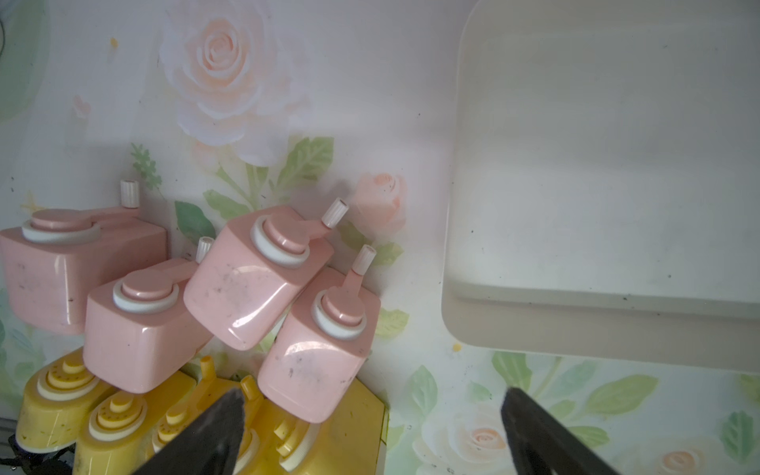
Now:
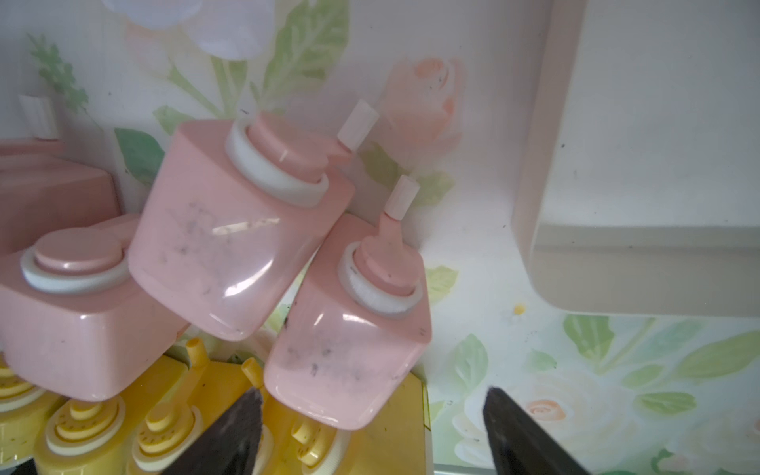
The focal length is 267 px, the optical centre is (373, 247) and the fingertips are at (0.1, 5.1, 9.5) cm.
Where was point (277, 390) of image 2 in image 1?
[265, 385]
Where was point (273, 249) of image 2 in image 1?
[271, 293]
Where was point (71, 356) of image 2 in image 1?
[131, 356]
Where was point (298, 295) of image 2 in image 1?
[284, 323]
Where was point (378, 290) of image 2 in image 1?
[334, 322]
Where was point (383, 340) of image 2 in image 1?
[336, 355]
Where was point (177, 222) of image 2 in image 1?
[218, 274]
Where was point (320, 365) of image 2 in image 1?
[295, 369]
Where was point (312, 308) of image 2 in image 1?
[292, 331]
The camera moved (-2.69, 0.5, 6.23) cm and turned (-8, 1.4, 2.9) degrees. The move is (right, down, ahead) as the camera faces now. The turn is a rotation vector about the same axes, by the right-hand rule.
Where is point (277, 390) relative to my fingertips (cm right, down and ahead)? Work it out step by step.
Match in image 1: (265, 385)
Lens distortion: small, but non-square pixels can throw off triangulation
Depth by eye ≈ 10.7 cm
Right of the camera ≈ -3.8 cm
Down from the camera ≈ 5.3 cm
Offset = (right, down, depth) - fingertips = (-3.8, 5.3, 10.7) - (0.1, 5.1, 9.5) = (-3.9, 0.2, 1.2) cm
Between the fingers? maybe
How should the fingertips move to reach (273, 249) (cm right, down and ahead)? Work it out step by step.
Match in image 1: (271, 293)
Lens distortion: small, but non-square pixels can throw off triangulation
Depth by eye ≈ 8.4 cm
Right of the camera = (x - centre x) * depth / focal length = (273 - 373) * 8.4 / 267 = -3.1 cm
Down from the camera = (y - centre y) * depth / focal length = (249 - 247) * 8.4 / 267 = 0.1 cm
Offset = (right, down, depth) - fingertips = (-3.1, 0.1, 8.4) - (0.1, 5.1, 9.5) = (-3.2, -5.0, -1.1) cm
Between the fingers? no
